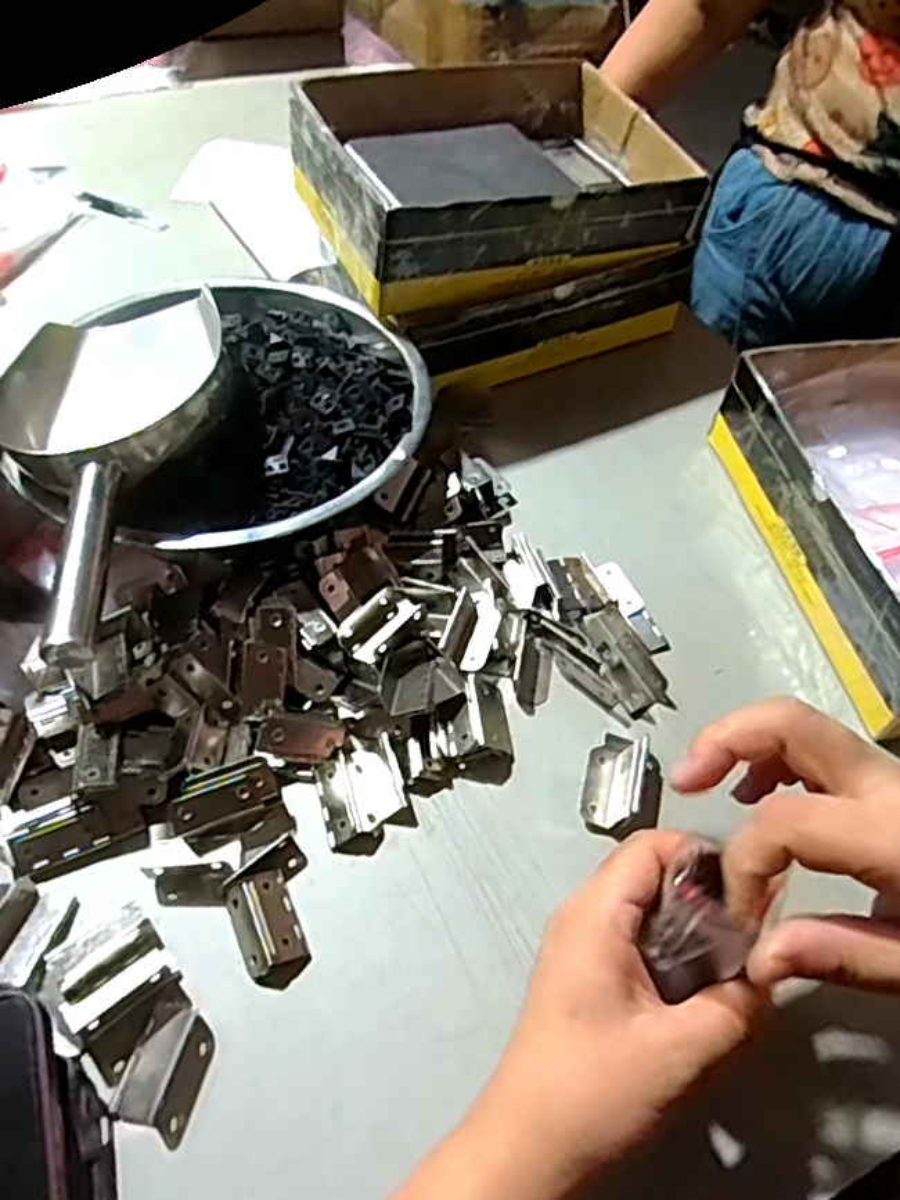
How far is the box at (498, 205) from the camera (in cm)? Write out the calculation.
Endpoints: (312, 218), (691, 155)
Real size ≈ 28.3 cm
Size in pixels = √((691 - 312)² + (218 - 155)²) = 384 px
Focal length ≈ 780 px
Distance from the camera = focal length × real size / size in pixels = 780 × 28.3 / 384 = 57.5 cm
